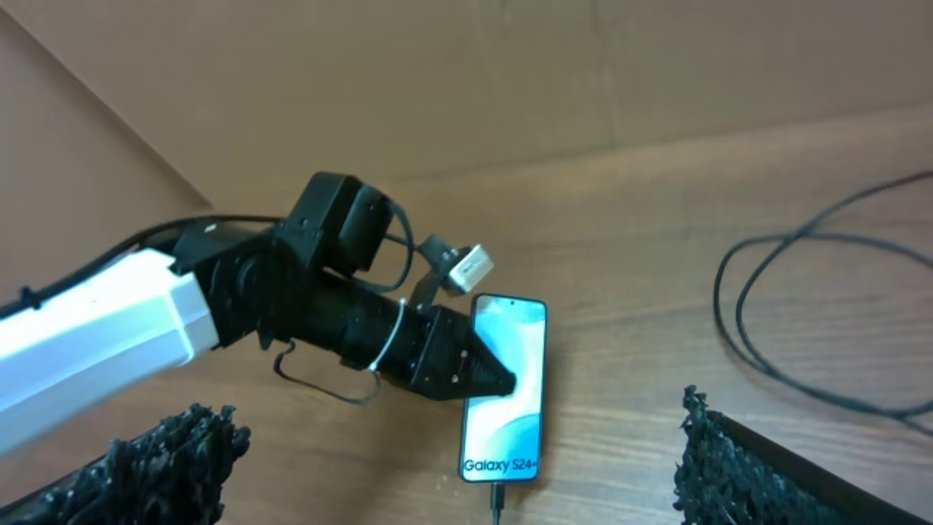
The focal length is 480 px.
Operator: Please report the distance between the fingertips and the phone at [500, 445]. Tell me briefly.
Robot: That's about 33.7 centimetres.
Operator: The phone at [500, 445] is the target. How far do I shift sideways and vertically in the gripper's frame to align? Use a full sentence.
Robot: It's 3.2 centimetres right and 24.2 centimetres down in the gripper's frame.
